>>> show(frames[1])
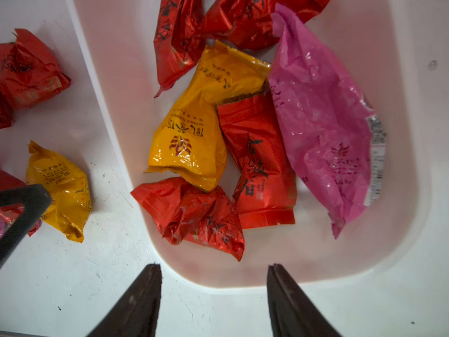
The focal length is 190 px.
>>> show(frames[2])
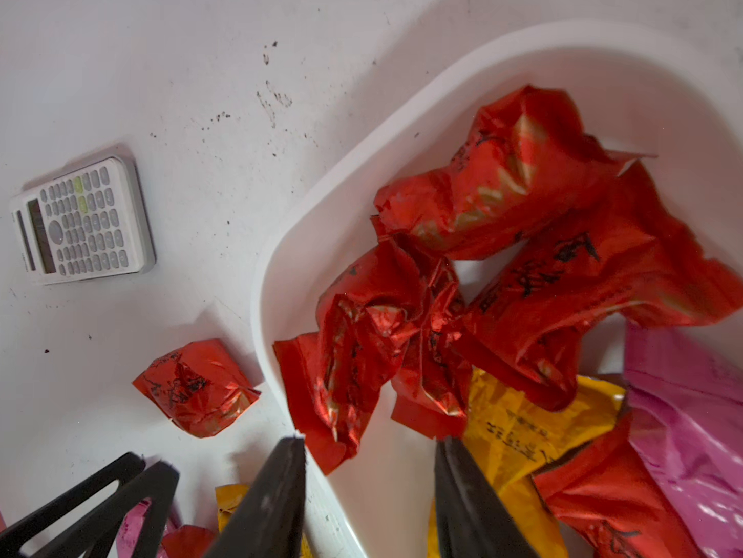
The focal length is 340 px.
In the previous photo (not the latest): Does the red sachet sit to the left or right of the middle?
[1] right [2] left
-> [2]
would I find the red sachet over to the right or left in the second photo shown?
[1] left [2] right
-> [2]
